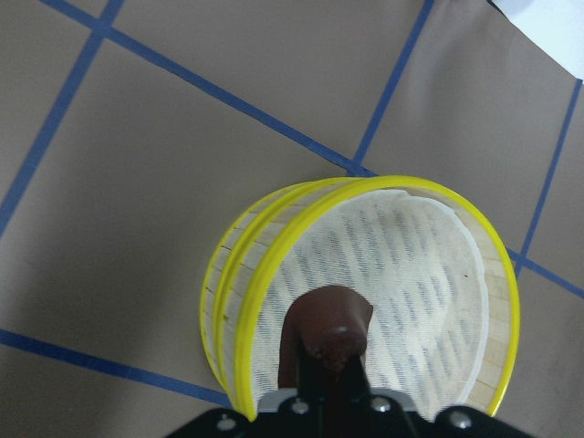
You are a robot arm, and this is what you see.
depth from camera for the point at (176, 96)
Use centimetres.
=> 34.6
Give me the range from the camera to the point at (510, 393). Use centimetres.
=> 48.9
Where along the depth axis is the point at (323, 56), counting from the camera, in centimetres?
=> 39.2
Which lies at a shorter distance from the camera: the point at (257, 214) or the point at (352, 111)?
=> point at (257, 214)
